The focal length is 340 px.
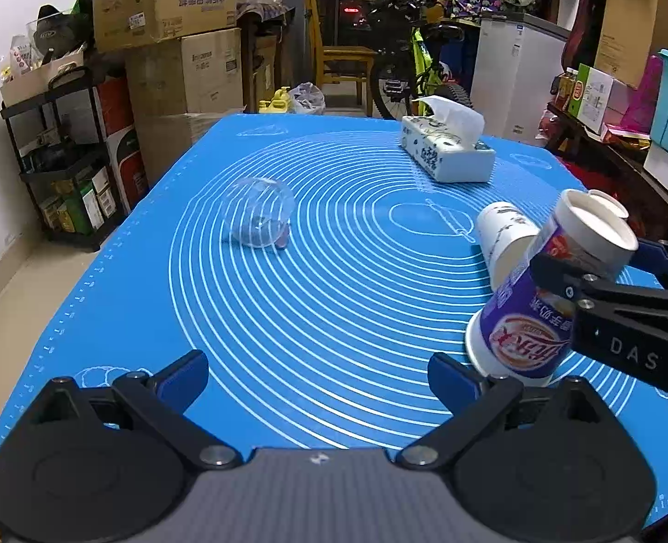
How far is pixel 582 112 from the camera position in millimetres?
862

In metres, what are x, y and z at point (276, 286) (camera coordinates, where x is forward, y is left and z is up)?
(0.273, 0.045, -0.012)

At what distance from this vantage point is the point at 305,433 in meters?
0.185

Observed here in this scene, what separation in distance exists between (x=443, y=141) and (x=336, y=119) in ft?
0.840

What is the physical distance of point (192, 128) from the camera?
932 mm

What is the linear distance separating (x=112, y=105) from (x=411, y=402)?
3.870 feet

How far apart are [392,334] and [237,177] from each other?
286mm

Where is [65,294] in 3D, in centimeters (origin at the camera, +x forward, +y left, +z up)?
(81.9, 81.5, -6.9)

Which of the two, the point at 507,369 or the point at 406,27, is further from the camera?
the point at 406,27

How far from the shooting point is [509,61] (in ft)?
3.972

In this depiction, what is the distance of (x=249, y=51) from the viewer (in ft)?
3.714

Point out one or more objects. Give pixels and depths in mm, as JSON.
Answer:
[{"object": "purple cup", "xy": [532, 322], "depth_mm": 172}]

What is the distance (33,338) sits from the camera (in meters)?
0.688

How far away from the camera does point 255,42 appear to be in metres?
1.283

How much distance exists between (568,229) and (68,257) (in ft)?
4.274

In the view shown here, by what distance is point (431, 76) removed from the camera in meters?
1.051

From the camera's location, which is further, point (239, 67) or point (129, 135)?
point (239, 67)
